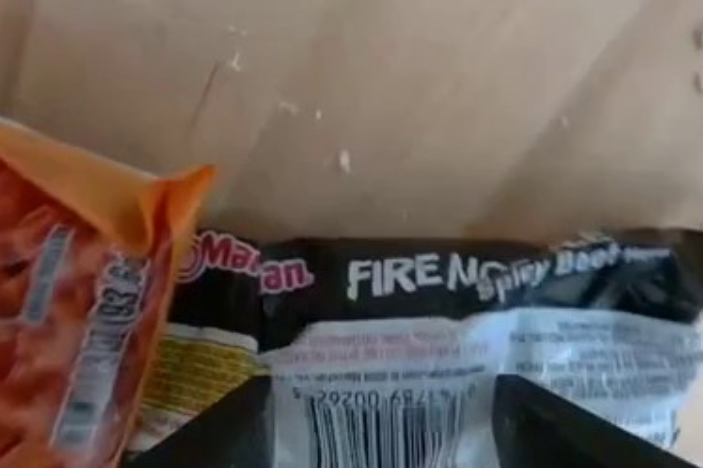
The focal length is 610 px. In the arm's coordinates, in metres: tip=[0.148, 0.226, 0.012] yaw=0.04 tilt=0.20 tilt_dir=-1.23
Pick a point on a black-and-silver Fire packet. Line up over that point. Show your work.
Black-and-silver Fire packet: at (489, 356)
Going straight down, the gripper lands at: (392, 395)
Error right in the image ≈ 0.016 m
Error up in the image ≈ 0.008 m
Image right, in the arm's axes = (cos(yaw), sin(yaw)) = (cos(0.04), sin(0.04)) = (0.999, 0.040)
Image up, in the arm's axes = (-sin(yaw), cos(yaw)) = (-0.040, 0.999)
Move = error right * image right + error up * image up = 0.016 * (0.999, 0.040) + 0.008 * (-0.040, 0.999) = (0.016, 0.009) m
Target = tip + move = (0.148, 0.226) + (0.016, 0.009) = (0.164, 0.235) m
Distance to move = sqrt(0.016^2 + 0.009^2) = 0.018 m
Already lined up (within 0.02 m)? 0.018 < 0.02, so yes
